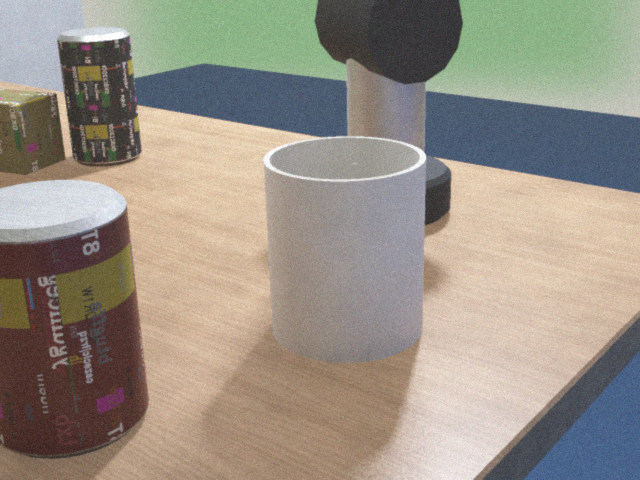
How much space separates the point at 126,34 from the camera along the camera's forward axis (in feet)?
2.635

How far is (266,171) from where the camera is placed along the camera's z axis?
0.454 metres

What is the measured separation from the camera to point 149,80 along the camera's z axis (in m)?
6.264

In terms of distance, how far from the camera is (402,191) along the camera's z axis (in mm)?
438

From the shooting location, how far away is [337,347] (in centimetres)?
45.9

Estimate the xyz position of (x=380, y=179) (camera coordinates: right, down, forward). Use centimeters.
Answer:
(3.0, -3.0, 42.8)

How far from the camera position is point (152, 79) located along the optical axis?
20.659 ft

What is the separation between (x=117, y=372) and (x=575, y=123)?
468.0cm

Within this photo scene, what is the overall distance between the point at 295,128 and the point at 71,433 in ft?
14.759

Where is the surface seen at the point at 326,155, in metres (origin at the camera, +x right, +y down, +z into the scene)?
(0.004, -0.049, 0.505)

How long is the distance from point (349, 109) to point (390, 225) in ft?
0.759

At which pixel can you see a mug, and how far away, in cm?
(346, 246), 43.7 cm

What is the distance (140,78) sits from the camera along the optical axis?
20.819ft

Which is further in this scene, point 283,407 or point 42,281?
point 283,407

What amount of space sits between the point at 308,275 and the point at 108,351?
115mm

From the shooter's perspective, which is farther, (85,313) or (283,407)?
(283,407)

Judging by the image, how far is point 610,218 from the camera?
2.152ft

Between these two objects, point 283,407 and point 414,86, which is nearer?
point 283,407
